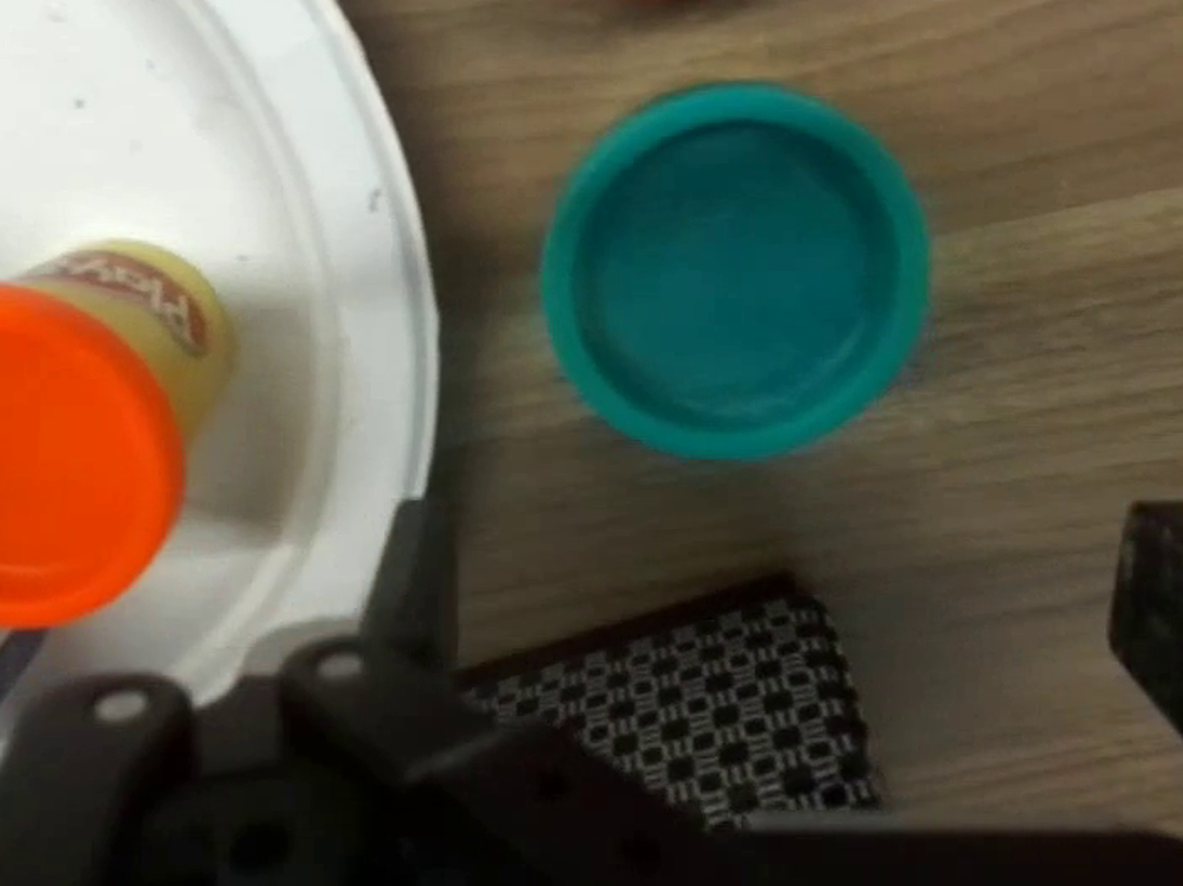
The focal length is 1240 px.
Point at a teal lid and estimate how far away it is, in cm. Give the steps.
Pixel: (735, 241)
Opposite edges: (541, 272), (927, 272)
Size in pixels = 927 - 541 = 386 px
True size ≈ 5.1 cm
Distance = focal length * true size / size in pixels = 1240 * 5.1 / 386 = 16.4 cm
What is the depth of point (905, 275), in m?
0.16
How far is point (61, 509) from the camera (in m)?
0.18
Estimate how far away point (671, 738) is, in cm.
20.1
